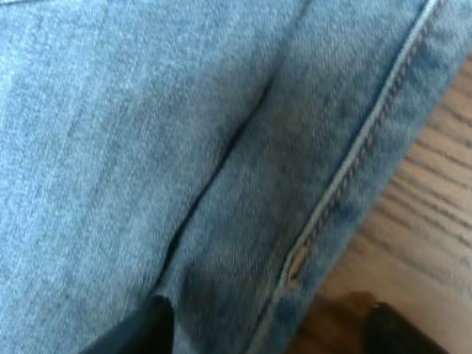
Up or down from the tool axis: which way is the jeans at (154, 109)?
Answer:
Up.
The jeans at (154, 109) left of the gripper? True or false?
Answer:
True.
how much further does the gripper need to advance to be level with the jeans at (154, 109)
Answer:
About 35 mm.
